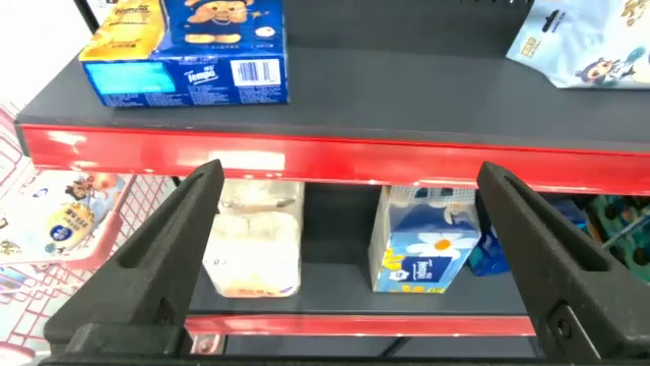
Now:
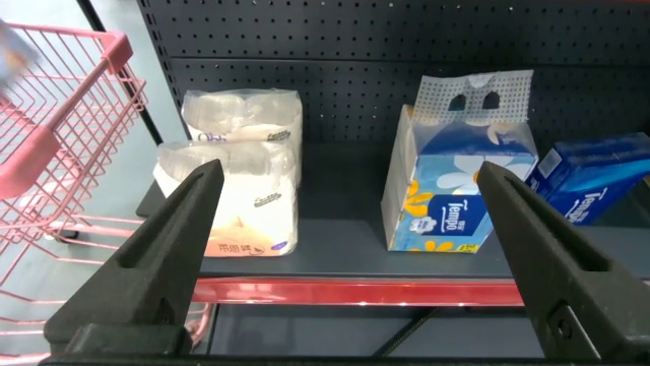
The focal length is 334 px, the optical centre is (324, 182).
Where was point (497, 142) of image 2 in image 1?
[450, 222]
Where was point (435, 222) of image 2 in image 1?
[408, 273]
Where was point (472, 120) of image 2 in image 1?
[433, 203]
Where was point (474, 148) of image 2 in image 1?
[433, 227]
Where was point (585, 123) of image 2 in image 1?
hidden
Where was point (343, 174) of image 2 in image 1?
[338, 222]
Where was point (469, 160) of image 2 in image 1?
[430, 235]
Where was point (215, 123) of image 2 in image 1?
[236, 195]
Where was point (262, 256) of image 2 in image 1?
[272, 297]
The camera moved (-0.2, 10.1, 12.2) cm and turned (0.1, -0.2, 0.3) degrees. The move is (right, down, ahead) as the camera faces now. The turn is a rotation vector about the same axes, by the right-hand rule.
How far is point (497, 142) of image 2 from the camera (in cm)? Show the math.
Match in image 1: (450, 222)
Lens distortion: small
With the camera's turn undone = (450, 222) rotated by (-0.1, 0.2, -0.3) degrees = (452, 222)
Disparity in y = 222 - 142 = 80 px
Pixels from centre = 222 - 182 = 40 px
Depth = (focal length * move down - pixels from centre * move ahead) / disparity = (334 * 10.1 - 40 * 12.2) / 80 = (3373.4 - 488) / 80 = 2885.4 / 80 = 36.1 cm
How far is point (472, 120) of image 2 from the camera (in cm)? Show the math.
Match in image 1: (433, 203)
Lens distortion: small
With the camera's turn undone = (433, 203) rotated by (-0.1, 0.2, -0.3) degrees = (434, 203)
Disparity in y = 203 - 120 = 83 px
Pixels from centre = 203 - 182 = 21 px
Depth = (focal length * move down - pixels from centre * move ahead) / disparity = (334 * 10.1 - 21 * 12.2) / 83 = (3373.4 - 256.2) / 83 = 3117.2 / 83 = 37.6 cm
